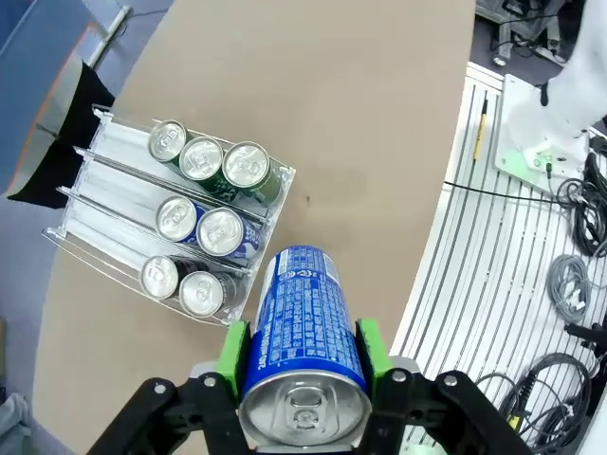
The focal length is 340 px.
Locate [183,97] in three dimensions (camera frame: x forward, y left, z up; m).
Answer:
(0.533, 0.209, 0.230)

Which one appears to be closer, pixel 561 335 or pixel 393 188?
pixel 393 188

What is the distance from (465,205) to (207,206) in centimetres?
47.7

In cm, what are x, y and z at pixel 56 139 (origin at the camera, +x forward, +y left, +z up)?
(53.9, 49.7, 18.2)

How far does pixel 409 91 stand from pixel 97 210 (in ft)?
1.845

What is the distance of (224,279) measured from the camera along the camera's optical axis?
0.384 m

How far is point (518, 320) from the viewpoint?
0.580m

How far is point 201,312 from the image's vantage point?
1.194ft

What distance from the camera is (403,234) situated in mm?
486

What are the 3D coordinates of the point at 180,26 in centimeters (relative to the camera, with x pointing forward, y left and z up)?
(55.6, 24.4, 40.2)

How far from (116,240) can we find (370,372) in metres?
0.512

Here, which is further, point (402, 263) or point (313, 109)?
point (313, 109)

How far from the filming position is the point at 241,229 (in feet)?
1.164

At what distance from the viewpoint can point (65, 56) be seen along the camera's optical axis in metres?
0.303

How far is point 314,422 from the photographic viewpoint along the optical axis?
10.6cm

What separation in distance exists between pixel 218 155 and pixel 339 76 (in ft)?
0.906

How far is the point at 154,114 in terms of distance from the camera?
20.95 inches

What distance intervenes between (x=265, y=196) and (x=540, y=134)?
1.740ft

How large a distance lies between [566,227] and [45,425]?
1193 mm

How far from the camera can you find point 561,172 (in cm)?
57.5

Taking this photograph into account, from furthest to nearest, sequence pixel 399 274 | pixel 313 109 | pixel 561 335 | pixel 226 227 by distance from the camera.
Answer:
pixel 561 335
pixel 313 109
pixel 399 274
pixel 226 227

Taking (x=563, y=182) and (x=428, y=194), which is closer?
(x=428, y=194)

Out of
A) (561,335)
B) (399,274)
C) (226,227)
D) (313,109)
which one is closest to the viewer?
(226,227)
